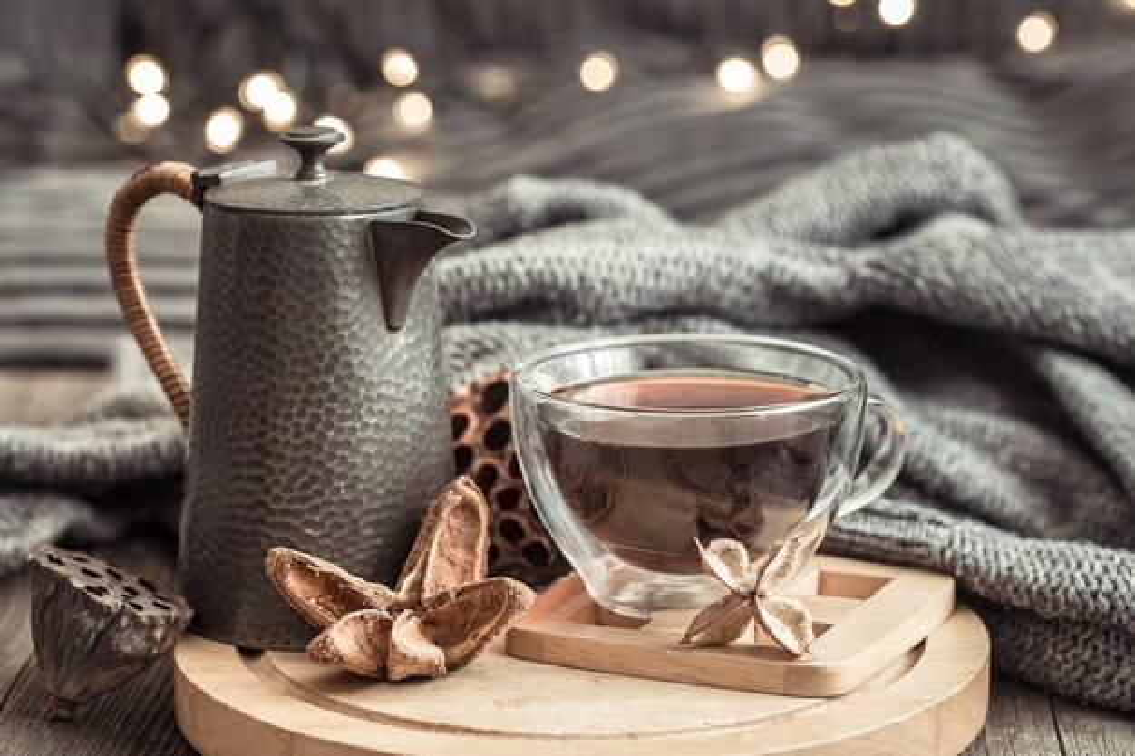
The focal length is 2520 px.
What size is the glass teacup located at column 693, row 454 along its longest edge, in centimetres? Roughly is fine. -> 13 cm
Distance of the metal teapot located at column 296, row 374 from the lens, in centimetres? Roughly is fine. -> 81 cm
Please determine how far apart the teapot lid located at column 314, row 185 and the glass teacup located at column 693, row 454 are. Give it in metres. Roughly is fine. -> 0.15 m
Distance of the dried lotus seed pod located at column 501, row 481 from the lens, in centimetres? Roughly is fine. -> 91 cm
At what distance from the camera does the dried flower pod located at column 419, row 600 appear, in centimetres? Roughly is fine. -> 81 cm
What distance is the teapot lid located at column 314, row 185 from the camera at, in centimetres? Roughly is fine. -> 82 cm
